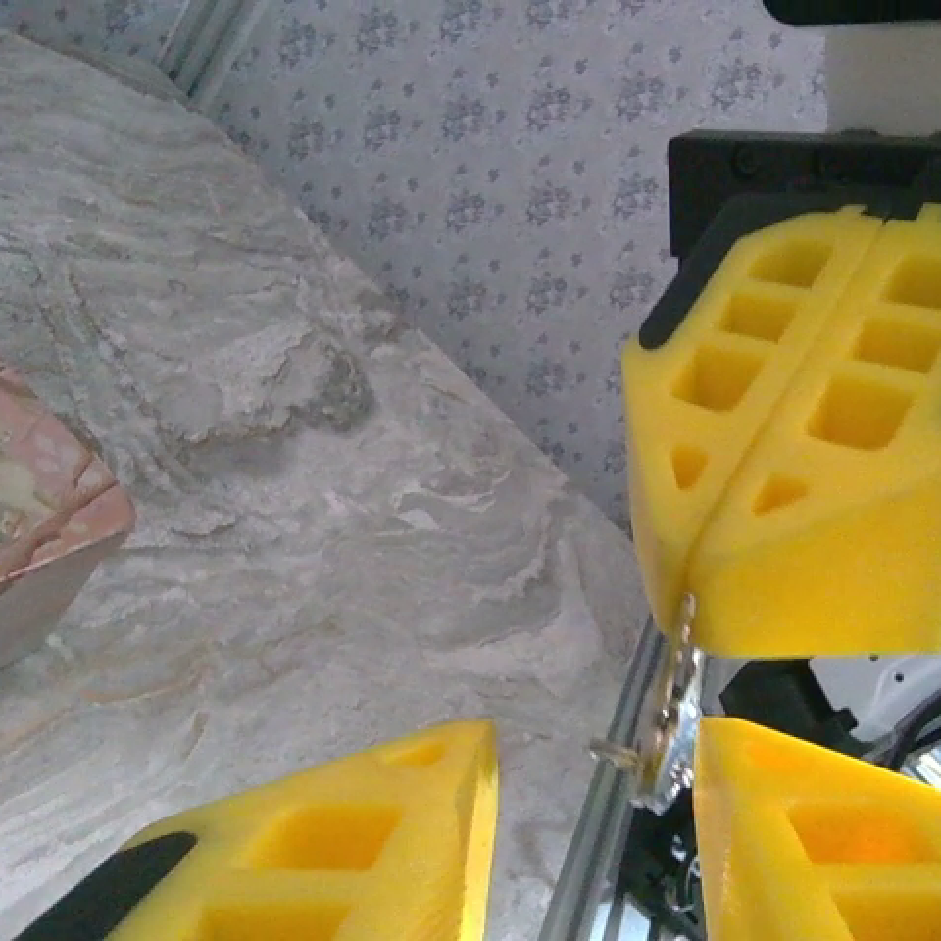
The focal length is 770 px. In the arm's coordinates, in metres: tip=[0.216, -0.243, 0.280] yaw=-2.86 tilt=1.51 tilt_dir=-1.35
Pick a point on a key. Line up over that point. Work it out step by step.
Key: at (679, 679)
Spot straight below the gripper: (594, 761)
Gap right in the image ≈ 0.002 m
Gap up in the image ≈ 0.005 m
Image right, in the arm's axes = (cos(yaw), sin(yaw)) = (cos(-2.86), sin(-2.86)) = (-0.961, -0.278)
Image up, in the arm's axes = (-sin(yaw), cos(yaw)) = (0.278, -0.961)
Move = gap right × image right + gap up × image up = 0.002 × (-0.961, -0.278) + 0.005 × (0.278, -0.961) = (-0.001, -0.005) m
New position = tip + move = (0.216, -0.243) + (-0.001, -0.005) = (0.215, -0.248) m
Distance to move = √((-0.001)² + (-0.005)²) = 0.005 m
Lined up before the move (within 0.02 m)? 0.005 < 0.02, so yes
